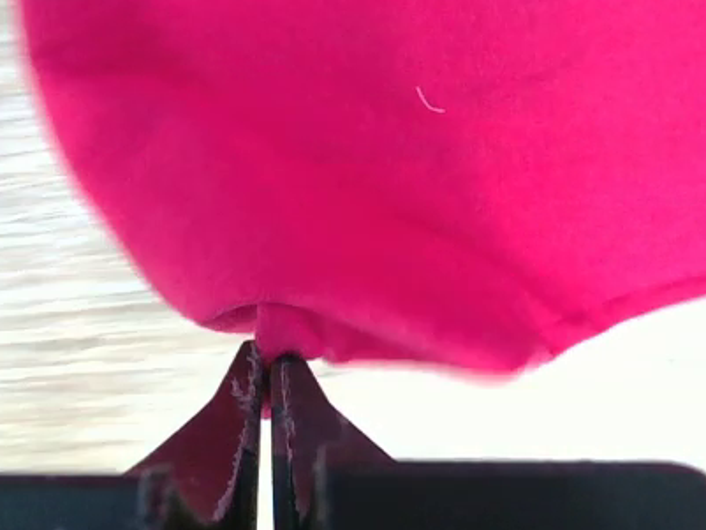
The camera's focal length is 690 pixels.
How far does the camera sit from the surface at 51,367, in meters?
About 0.260m.
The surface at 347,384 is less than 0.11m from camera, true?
No.
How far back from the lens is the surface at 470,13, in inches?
About 8.0in.
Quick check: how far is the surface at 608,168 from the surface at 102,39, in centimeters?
About 15.9cm.
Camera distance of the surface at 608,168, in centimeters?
About 22.3cm.
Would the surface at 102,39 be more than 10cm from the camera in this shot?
Yes.
